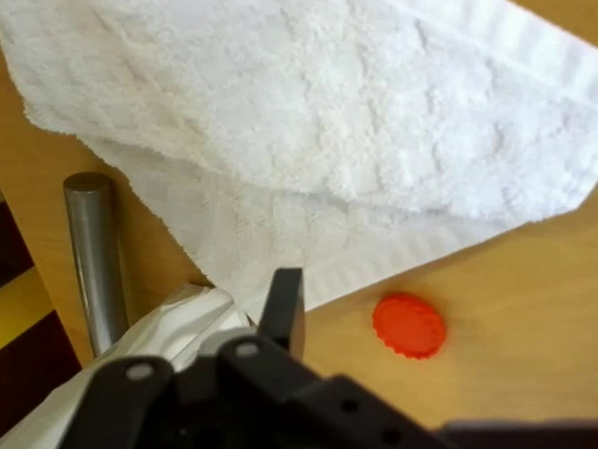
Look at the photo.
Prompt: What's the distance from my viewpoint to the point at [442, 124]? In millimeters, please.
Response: 168 mm

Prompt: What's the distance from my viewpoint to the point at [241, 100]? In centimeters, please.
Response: 17.9 cm

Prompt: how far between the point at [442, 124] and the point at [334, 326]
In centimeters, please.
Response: 14.9 cm

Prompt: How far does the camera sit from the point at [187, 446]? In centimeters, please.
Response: 11.4 cm

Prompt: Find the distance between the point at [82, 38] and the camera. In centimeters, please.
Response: 19.0 cm

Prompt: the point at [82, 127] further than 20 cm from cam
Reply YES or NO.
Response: YES

